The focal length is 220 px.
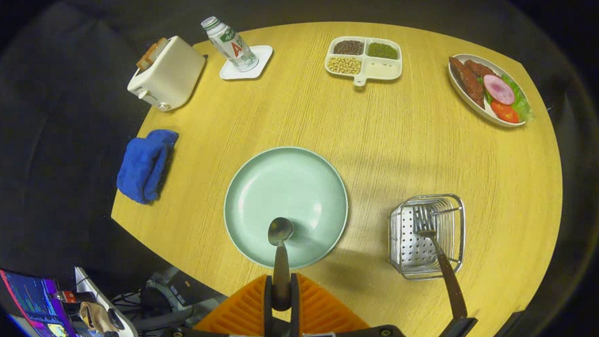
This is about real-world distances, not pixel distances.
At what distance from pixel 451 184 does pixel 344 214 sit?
0.18m

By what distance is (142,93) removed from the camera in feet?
1.36

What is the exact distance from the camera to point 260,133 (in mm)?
409

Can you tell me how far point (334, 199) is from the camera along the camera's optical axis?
0.31 meters

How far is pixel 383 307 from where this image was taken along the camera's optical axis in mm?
242

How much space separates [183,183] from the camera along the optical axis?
16.69 inches

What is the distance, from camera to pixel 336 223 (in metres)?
0.29

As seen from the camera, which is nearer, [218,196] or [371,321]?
[371,321]

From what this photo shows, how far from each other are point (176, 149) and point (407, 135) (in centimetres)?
48.6

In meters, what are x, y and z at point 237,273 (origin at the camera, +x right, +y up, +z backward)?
(-0.103, -0.203, -0.323)

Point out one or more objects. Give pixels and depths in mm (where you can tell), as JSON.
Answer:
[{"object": "plate", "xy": [306, 185], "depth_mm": 337}, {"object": "cloth", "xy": [145, 165], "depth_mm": 400}, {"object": "bench", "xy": [379, 135], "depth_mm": 338}, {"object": "toaster", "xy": [167, 75], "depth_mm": 435}, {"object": "wire cutlery holder", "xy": [410, 246]}, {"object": "spoon", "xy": [280, 235]}]

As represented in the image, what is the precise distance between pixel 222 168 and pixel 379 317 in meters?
0.41

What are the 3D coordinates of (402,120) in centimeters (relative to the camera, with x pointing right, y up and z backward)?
(17.2, 9.6, -33.6)

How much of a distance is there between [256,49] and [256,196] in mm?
468

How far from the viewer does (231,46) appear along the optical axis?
1.346ft

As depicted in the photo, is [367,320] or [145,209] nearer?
[367,320]

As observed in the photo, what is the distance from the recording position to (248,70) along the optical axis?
48.9 cm
